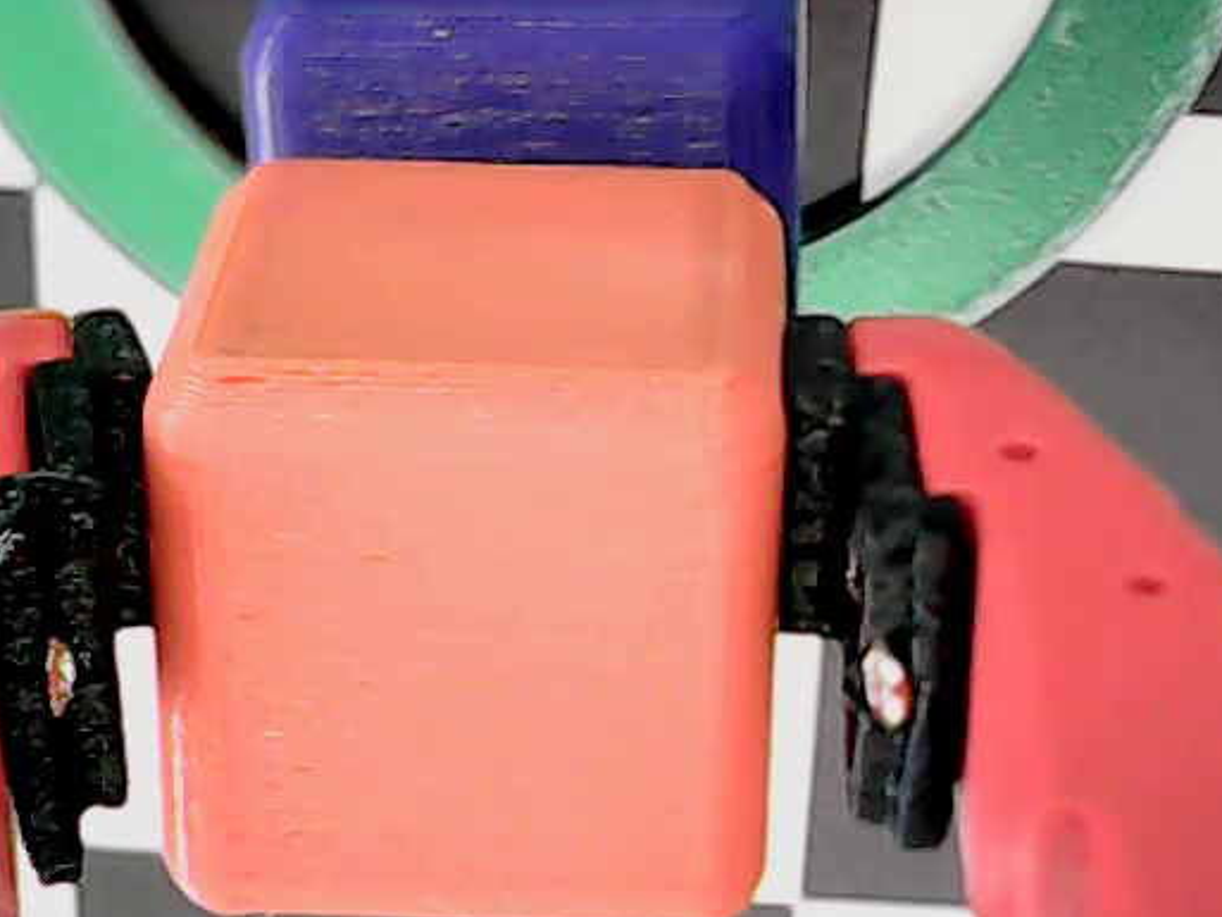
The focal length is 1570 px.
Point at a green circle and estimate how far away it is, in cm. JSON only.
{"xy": [1132, 36], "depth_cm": 19.6}
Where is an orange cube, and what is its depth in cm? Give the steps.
Location: (465, 410)
Edges: (151, 536), (777, 548)
Span in the image = √((777 - 151)² + (548 - 536)²) = 626 px
Actual span ≈ 4.6 cm
Distance from the camera = focal length · actual span / span in the image = 1570 · 4.6 / 626 = 11.5 cm
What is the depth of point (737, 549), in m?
0.11
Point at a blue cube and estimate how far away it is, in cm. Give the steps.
Location: (487, 1)
Edges: (261, 13), (803, 43)
Span in the image = √((803 - 261)² + (43 - 13)²) = 543 px
Actual span ≈ 4.9 cm
Distance from the camera = focal length · actual span / span in the image = 1570 · 4.9 / 543 = 14.2 cm
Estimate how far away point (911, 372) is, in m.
0.12
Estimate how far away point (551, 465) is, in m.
0.11
